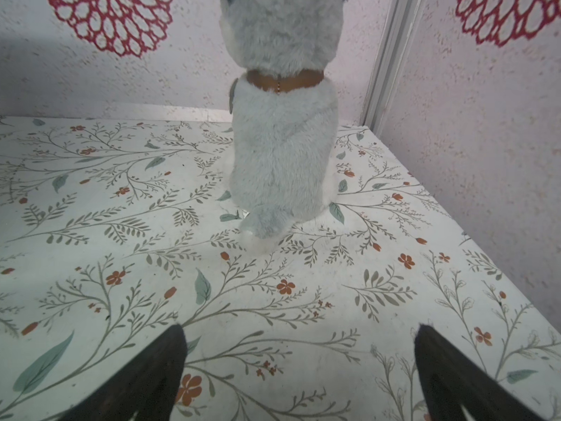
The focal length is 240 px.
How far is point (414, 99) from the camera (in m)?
0.418
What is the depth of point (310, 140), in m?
0.217
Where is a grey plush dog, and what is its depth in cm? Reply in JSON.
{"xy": [284, 153], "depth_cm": 21.1}
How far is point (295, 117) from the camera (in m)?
0.208
